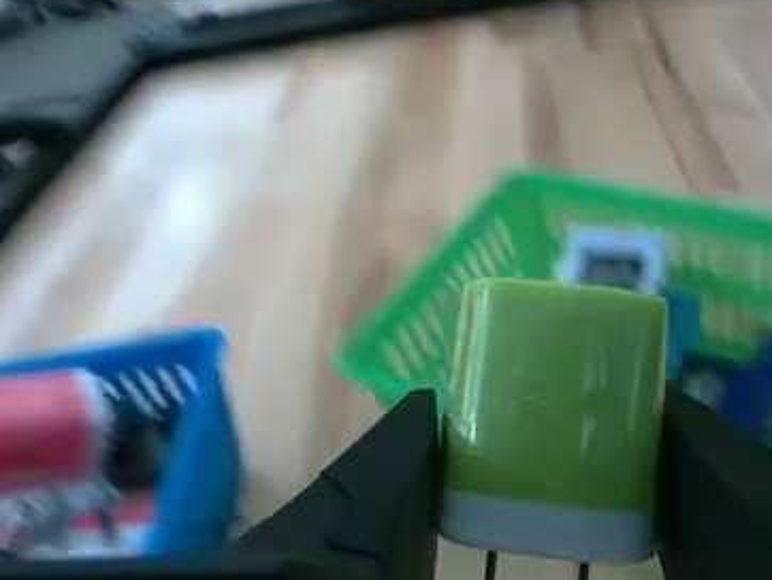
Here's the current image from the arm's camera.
1. If the robot picked up the green charger block located at 559,348, would it need to carry it left or right to reach the blue basket located at 158,372?
Left.
2. Quick one: is the blue basket located at 158,372 closer to the lens than the green charger block located at 559,348, or farther?
Farther.
3. Is the green charger block located at 559,348 too wide relative to a 0.4 inches gripper opening? Return a boolean.
True
